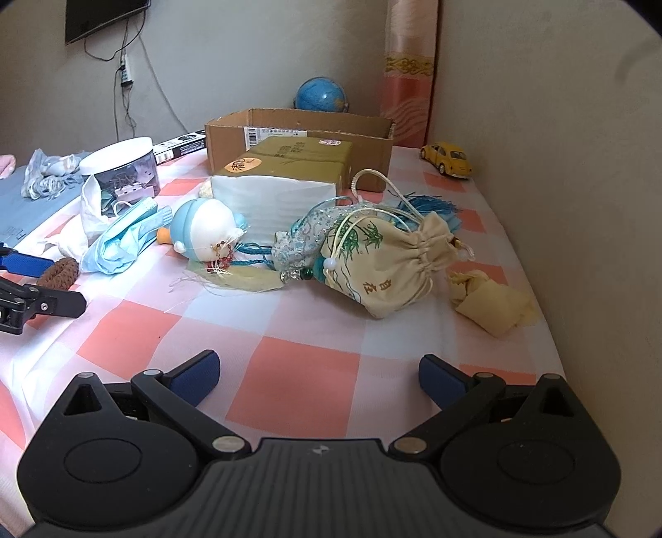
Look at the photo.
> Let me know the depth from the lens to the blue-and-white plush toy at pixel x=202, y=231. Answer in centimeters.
19.2
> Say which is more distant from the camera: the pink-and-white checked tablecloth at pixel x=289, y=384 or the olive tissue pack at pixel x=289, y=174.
olive tissue pack
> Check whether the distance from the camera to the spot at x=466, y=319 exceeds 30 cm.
No
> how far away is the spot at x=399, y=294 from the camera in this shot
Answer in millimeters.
178
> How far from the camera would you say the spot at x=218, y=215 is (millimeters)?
197
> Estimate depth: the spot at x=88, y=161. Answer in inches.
10.5
